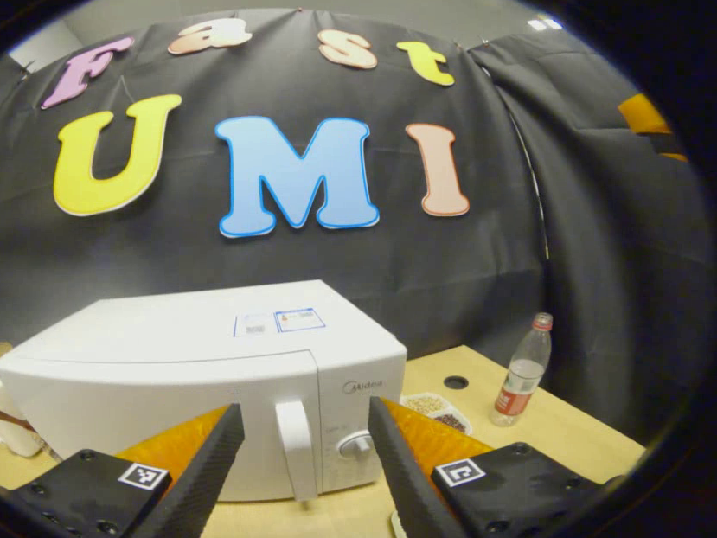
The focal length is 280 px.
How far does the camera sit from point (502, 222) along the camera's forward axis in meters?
0.767

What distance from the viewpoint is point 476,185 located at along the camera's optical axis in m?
0.740

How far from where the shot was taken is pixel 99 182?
14.10 inches

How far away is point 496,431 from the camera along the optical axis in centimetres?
36.1

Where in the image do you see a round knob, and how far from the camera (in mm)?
(355, 446), 208 mm

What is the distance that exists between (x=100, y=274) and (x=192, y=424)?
515mm

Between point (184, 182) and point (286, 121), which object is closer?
point (184, 182)

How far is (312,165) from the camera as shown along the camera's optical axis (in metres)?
0.568

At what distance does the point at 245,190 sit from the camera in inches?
20.23

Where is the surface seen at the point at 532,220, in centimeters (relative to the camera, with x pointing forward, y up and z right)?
(81.5, 19.6, 61.7)

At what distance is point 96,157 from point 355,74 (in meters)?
0.702

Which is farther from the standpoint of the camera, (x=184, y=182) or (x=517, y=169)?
(x=517, y=169)

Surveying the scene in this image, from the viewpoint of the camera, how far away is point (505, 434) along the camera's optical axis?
1.133 ft

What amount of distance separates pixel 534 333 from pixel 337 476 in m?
0.342

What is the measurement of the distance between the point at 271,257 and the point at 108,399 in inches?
17.38

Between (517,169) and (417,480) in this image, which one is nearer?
(417,480)

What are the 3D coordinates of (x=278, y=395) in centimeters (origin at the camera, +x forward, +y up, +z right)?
(17.6, -10.6, -5.5)

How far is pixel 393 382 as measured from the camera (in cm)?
21.0

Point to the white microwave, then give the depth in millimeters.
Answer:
(165, 381), 147 millimeters
